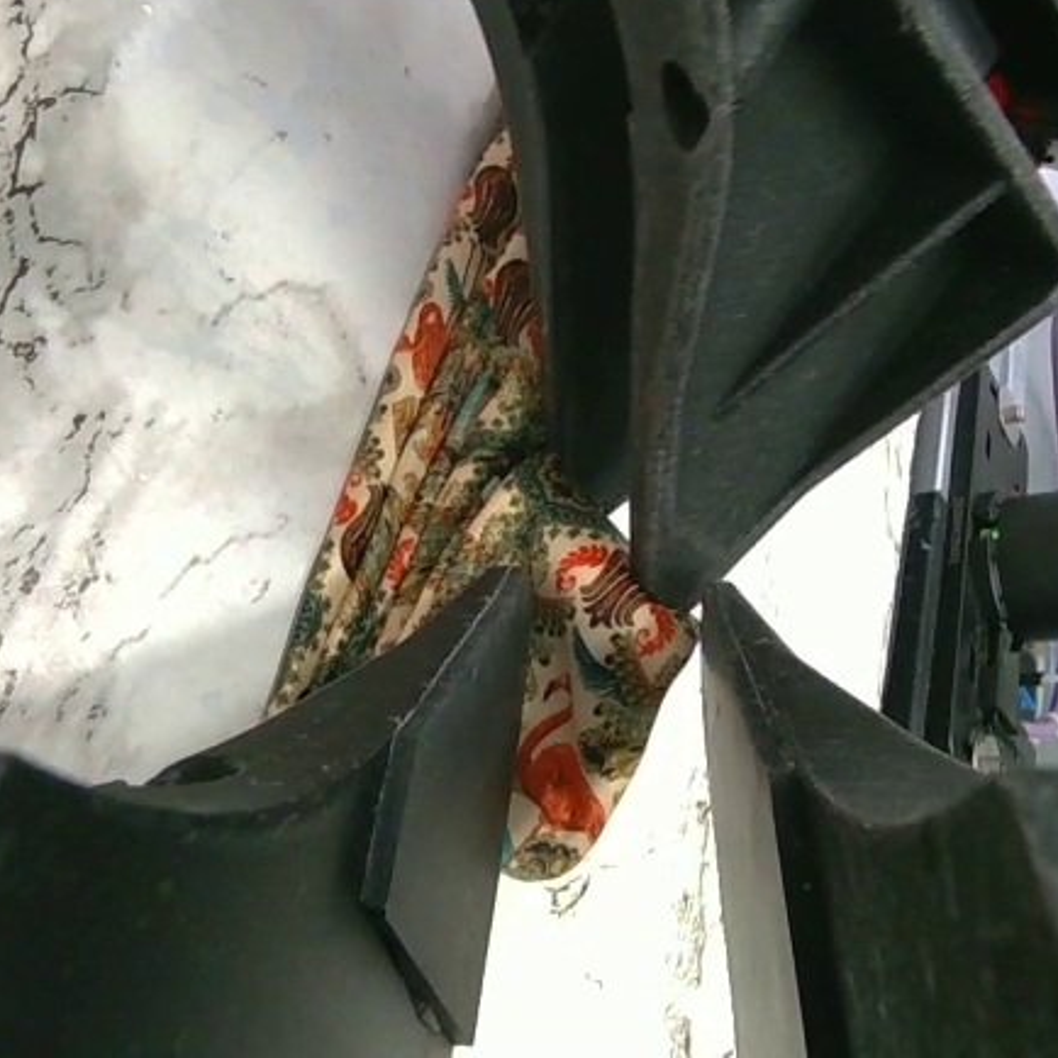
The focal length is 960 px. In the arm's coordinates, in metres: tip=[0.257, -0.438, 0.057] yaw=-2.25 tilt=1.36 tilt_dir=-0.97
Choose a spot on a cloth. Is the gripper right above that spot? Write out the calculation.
Cloth: at (457, 496)
Where the gripper would land: (604, 604)
Offset right in the picture ≈ -0.011 m
Offset up in the picture ≈ 0.020 m
Picture right, in the arm's axes = (cos(yaw), sin(yaw)) = (cos(-2.25), sin(-2.25)) = (-0.628, -0.778)
Picture up, in the arm's axes = (-sin(yaw), cos(yaw)) = (0.778, -0.628)
Move = offset right × picture right + offset up × picture up = -0.011 × (-0.628, -0.778) + 0.020 × (0.778, -0.628) = (0.022, -0.004) m
New position = tip + move = (0.257, -0.438) + (0.022, -0.004) = (0.279, -0.442) m
Distance to move = √(0.022² + (-0.004)²) = 0.022 m
Lined up (within 0.02 m)? 0.022 ≥ 0.02, so no
